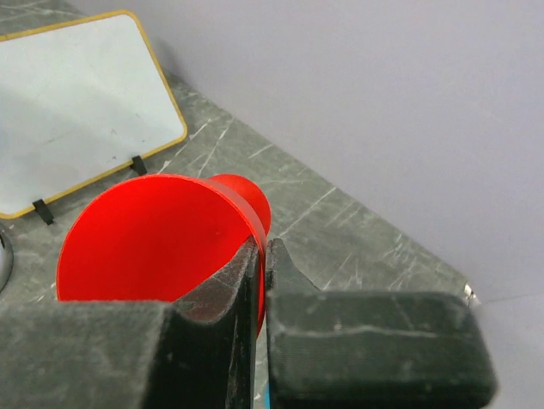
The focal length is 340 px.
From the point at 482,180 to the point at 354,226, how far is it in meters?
0.234

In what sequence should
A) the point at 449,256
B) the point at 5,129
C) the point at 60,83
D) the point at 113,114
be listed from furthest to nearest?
the point at 449,256, the point at 113,114, the point at 60,83, the point at 5,129

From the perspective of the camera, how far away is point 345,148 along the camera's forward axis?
577 millimetres

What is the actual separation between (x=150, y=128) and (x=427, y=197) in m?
0.471

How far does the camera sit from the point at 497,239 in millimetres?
539

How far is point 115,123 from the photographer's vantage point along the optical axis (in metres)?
0.522

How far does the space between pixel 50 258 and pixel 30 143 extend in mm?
161

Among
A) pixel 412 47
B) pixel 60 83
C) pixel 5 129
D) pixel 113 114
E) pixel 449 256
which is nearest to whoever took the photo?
pixel 412 47

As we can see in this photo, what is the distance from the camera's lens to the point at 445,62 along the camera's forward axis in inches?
15.07

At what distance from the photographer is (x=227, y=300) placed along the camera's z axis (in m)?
0.079

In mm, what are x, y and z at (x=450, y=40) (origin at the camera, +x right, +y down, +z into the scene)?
(196, -180, 362)

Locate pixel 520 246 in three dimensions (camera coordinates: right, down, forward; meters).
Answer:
(0.391, 0.066, 0.519)

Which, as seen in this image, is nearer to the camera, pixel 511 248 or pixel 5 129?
pixel 5 129

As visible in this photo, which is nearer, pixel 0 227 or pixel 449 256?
pixel 0 227

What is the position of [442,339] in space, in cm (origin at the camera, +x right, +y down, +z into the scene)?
(1.7, 1.3, 3.2)

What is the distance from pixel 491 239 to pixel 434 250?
4.81 inches

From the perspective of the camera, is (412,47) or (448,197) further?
(448,197)

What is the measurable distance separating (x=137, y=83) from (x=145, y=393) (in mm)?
579

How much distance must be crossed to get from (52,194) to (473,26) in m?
0.567

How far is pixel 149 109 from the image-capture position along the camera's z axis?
1.797 ft

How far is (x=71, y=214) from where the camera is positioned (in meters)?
0.509

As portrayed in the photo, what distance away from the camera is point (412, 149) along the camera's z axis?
50.0 cm

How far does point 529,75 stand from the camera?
1.130ft
